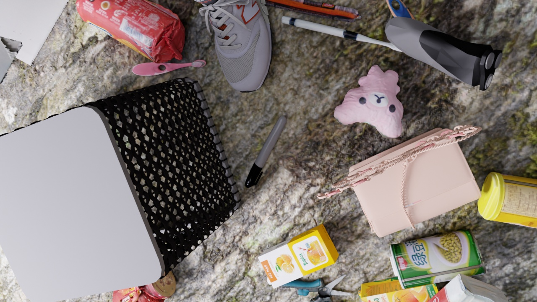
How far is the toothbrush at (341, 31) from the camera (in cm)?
55.2
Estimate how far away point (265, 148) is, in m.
0.620
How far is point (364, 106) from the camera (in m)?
0.523
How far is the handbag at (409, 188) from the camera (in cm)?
50.2
